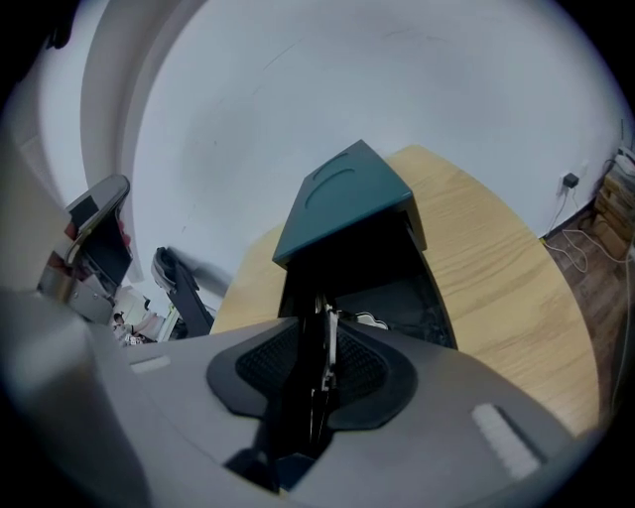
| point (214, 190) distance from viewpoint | 39.4 cm |
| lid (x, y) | (341, 203) |
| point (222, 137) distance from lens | 28.2 cm |
